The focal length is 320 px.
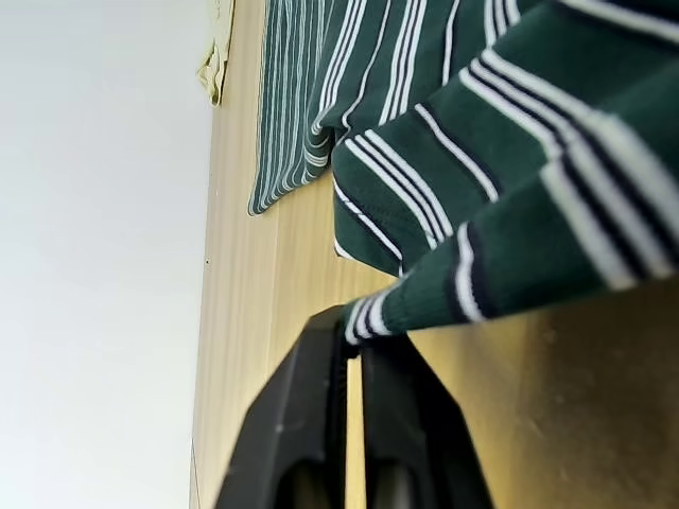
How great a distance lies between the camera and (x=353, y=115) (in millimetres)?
139

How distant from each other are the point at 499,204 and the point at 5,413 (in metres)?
0.752

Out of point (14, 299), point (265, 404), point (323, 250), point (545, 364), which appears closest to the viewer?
point (265, 404)

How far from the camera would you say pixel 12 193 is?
1.595 ft

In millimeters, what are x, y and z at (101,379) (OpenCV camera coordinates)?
(-431, 184, 569)

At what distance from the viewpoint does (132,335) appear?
0.593 meters

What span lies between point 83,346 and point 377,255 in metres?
0.640

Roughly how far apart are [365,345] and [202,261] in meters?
0.634

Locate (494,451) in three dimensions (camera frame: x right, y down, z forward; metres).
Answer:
(0.047, 0.055, 0.101)

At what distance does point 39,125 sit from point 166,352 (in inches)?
16.77

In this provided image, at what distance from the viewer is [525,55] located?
0.254 ft

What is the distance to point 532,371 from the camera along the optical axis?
93 mm

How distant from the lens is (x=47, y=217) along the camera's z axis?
1.684ft

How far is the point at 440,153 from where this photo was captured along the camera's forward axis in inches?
3.94

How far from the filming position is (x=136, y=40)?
1.800 ft

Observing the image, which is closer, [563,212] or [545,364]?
[563,212]

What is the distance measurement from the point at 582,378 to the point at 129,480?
79.0 centimetres

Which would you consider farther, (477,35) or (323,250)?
(323,250)

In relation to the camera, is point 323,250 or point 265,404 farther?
point 323,250

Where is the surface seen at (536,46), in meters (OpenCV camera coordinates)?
(0.045, -0.054, 0.075)

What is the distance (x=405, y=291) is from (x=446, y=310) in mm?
10

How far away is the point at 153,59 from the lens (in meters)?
0.563

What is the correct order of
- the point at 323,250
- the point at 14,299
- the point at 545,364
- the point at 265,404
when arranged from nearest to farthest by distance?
the point at 265,404 < the point at 545,364 < the point at 323,250 < the point at 14,299
